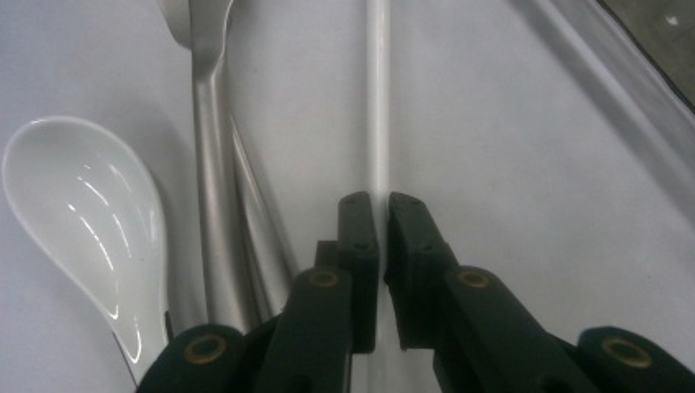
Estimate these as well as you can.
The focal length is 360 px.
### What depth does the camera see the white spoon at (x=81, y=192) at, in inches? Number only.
4.4

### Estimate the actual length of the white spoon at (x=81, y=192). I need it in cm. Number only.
6.8

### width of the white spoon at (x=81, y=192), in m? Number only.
0.039

